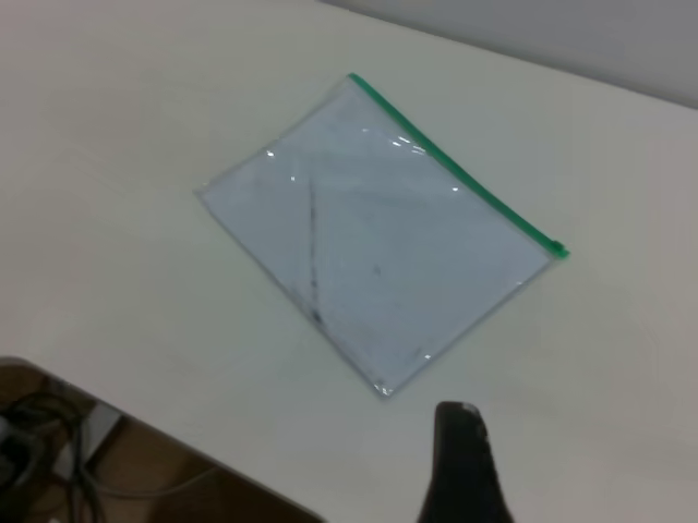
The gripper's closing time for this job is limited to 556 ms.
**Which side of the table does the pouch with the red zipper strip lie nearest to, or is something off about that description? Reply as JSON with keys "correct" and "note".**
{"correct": false, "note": "The zipper strip on the pouch is green, not red."}

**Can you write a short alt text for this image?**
A transparent zip pouch resting on a white table, seen from above.

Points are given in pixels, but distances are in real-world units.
**Report the point-to-point distance between point column 304, row 338 and point column 178, row 81.**
That's roughly 15 in.

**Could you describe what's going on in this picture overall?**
A clear, flat zip pouch with a green edge lies at an angle on a white tabletop. A dark gripper finger pokes in from the bottom edge. Past the table's edge at the lower left, some dark cables can be seen over a brown floor.

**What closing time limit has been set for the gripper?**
556 ms

